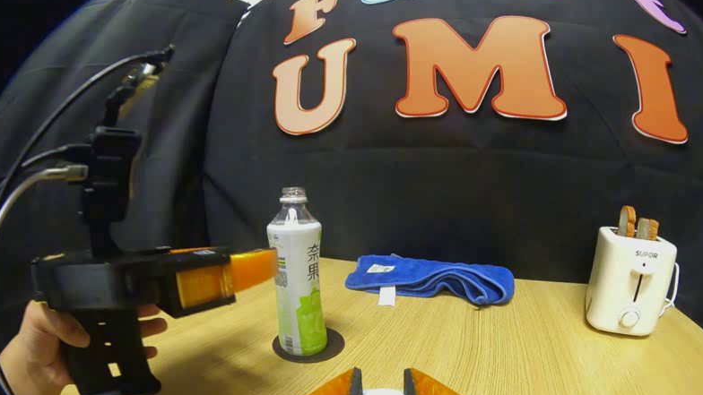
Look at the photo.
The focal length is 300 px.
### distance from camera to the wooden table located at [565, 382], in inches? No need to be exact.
7 in.

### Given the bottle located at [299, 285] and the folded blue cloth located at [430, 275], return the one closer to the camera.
The bottle is closer.

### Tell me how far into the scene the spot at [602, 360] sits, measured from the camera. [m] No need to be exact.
About 0.18 m from the camera.

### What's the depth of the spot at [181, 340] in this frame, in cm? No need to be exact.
The depth is 32 cm.

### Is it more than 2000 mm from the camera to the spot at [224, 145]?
no

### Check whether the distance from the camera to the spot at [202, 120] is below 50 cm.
no

